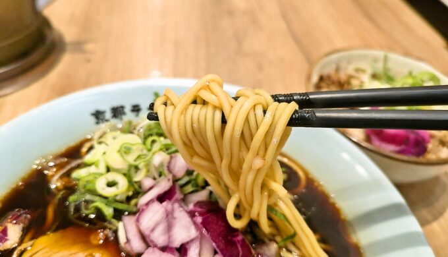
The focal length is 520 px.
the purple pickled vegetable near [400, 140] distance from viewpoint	14.1 in
